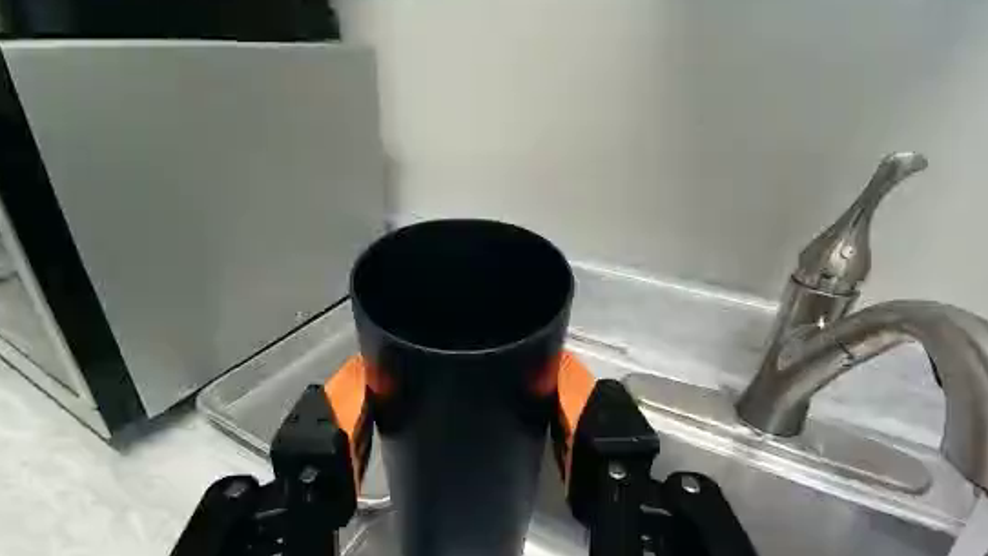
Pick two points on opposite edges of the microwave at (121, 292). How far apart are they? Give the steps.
Real size ≈ 29.9 cm
Opposite edges: (121, 41), (121, 429)
Apparent size = 429 - 41 = 388 px
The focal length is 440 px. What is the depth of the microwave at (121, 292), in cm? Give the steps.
Depth = focal length * real size / apparent size = 440 * 29.9 / 388 = 33.9 cm
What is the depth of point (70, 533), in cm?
31.7
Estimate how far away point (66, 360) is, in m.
0.319
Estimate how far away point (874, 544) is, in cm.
36.0
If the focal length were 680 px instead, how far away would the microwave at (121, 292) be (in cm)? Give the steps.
Depth = focal length * real size / apparent size = 680 * 29.9 / 388 = 52.4 cm
